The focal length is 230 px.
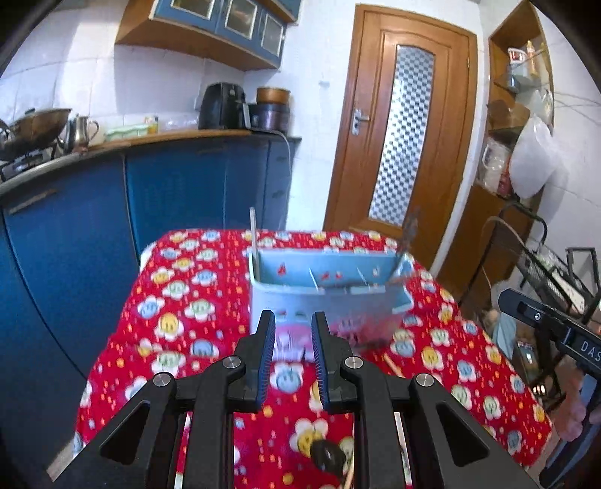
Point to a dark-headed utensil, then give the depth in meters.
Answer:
(328,456), 0.150 meters

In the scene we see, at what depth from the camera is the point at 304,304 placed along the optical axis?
0.666 feet

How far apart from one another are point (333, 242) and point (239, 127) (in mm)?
956

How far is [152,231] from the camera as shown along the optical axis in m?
0.648

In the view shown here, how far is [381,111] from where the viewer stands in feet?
3.927

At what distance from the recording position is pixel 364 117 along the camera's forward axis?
1.254 meters

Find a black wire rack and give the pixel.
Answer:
[544,271]

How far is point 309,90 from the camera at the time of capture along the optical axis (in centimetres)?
128.3

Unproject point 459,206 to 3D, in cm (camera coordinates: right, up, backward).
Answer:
(107.2, 33.5, -121.2)

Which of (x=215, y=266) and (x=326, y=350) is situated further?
(x=215, y=266)

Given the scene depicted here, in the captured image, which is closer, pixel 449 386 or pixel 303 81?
pixel 449 386

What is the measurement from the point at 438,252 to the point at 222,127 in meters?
1.594

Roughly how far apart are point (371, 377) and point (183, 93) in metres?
1.498

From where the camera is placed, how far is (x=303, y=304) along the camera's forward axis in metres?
0.203

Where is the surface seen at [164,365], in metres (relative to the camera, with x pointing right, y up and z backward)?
(-0.146, -0.120, -0.208)

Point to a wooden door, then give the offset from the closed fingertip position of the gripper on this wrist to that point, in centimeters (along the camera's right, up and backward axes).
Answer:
(406, 131), offset (70.8, 84.0, -107.6)

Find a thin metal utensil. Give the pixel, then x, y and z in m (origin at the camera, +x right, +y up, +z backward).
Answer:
(253, 236), at (-0.041, 0.020, -0.224)

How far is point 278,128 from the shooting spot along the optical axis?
130.2 centimetres

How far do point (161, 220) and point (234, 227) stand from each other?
48.5 cm

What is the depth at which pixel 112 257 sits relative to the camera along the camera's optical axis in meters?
0.517

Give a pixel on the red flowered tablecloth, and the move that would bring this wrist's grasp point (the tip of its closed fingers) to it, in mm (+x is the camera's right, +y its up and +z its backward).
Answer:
[180,301], offset (-163, -27, -167)

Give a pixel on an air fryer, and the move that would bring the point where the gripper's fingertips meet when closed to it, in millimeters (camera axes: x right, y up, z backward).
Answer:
[222, 107], offset (-375, 803, -834)

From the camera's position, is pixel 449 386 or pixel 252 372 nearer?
pixel 252 372
